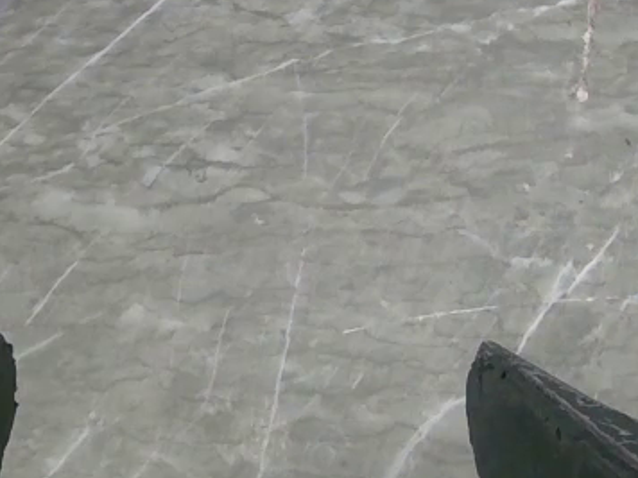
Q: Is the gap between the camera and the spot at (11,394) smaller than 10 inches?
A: yep
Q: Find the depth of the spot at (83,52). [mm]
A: 360 millimetres
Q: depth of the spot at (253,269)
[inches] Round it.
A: 11 inches
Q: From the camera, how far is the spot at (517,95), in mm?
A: 315 millimetres
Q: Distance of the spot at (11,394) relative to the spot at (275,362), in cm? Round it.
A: 12 centimetres
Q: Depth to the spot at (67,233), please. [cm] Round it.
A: 30 centimetres
